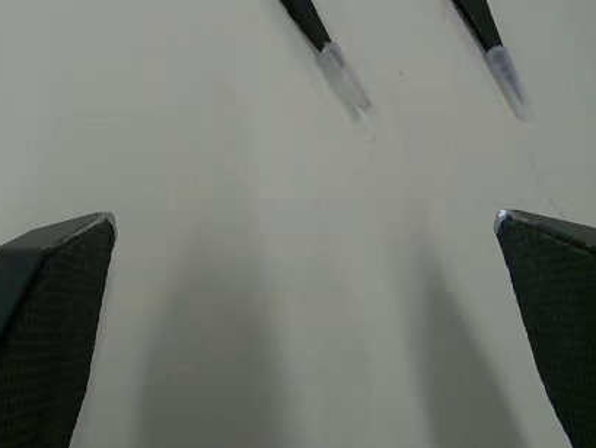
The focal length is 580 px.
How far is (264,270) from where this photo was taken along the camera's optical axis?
0.426 feet

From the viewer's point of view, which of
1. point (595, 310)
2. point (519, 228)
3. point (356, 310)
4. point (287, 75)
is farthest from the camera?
point (287, 75)

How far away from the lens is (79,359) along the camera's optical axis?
0.086 meters

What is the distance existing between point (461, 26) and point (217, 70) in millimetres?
83

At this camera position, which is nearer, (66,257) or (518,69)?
(66,257)

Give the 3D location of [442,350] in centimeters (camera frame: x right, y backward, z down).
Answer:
(3.0, -12.6, 2.6)

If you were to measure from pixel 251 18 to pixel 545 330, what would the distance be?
0.415 ft

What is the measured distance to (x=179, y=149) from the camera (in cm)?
14.4

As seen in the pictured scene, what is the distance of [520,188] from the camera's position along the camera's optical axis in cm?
15.2

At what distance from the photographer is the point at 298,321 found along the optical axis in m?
0.125

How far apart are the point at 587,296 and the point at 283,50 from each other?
11.6 centimetres

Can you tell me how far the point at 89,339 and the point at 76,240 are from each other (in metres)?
0.019

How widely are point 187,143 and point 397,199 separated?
0.055 m

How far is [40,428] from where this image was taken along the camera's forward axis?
7.0cm

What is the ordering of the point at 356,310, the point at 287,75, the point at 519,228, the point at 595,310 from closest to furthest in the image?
the point at 595,310
the point at 519,228
the point at 356,310
the point at 287,75

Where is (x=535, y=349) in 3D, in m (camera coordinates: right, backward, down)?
(0.038, -0.097, 0.020)

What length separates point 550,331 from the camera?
9.0 centimetres

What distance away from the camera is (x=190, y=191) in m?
0.138

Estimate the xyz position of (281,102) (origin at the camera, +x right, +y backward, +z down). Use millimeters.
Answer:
(-5, -157, -34)

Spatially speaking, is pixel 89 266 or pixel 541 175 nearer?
pixel 89 266

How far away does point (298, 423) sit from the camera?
0.114 metres

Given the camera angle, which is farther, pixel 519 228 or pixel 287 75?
pixel 287 75

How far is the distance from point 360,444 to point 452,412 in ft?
0.066
